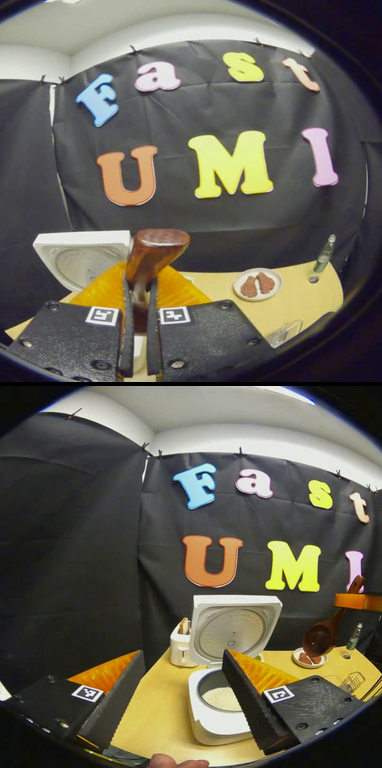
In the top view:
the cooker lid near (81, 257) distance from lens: 259 mm.
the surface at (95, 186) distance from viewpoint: 780 mm.
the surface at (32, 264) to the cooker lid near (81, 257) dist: 815 mm.
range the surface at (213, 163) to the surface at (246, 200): 233 mm.
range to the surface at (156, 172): 766 mm.
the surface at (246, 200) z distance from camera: 728 mm.
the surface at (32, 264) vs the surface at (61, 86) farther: The surface at (61, 86).
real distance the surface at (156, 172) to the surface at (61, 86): 966 mm.
